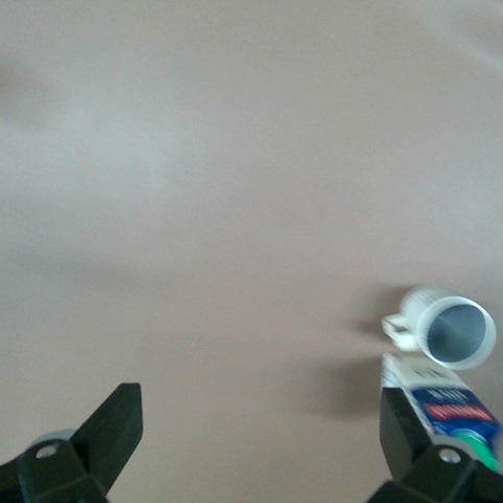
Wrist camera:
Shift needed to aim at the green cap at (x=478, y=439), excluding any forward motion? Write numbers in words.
right nineteen centimetres, down thirteen centimetres
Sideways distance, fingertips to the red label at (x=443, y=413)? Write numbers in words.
right seventeen centimetres
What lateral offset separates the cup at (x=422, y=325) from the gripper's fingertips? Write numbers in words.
right seventeen centimetres
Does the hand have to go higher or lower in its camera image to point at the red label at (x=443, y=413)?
down
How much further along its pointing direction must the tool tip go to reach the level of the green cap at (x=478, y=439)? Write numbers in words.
twenty-one centimetres
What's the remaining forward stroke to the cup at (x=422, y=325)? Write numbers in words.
thirty-one centimetres
